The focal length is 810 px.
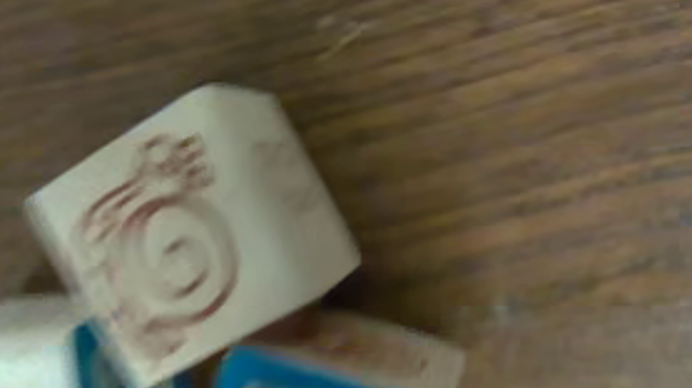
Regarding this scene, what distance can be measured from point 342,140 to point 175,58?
1.22 inches

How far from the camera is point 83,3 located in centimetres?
13.9

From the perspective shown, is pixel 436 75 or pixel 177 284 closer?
pixel 177 284

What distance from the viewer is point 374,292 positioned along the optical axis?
131mm

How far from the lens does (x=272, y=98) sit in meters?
0.129

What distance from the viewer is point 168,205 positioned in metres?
0.104

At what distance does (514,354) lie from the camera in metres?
0.127

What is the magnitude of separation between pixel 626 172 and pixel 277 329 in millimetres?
57

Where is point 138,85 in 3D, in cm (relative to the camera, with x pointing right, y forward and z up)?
(-3.5, 13.8, 1.8)

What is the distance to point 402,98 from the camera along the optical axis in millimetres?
128

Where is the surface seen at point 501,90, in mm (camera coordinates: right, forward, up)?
(24, 125, 15)

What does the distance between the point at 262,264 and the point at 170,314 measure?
0.015 metres

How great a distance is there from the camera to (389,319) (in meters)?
0.131

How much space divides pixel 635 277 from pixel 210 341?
0.212 feet

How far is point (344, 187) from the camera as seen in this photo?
0.430ft

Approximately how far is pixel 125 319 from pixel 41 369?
0.57 inches

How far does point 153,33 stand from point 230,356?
60 mm

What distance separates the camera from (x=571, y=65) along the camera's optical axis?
4.82 inches

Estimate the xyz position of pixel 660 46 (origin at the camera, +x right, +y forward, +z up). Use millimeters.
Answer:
(46, 119, 21)

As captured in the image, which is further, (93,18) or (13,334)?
(93,18)

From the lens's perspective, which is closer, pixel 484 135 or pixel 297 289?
pixel 297 289
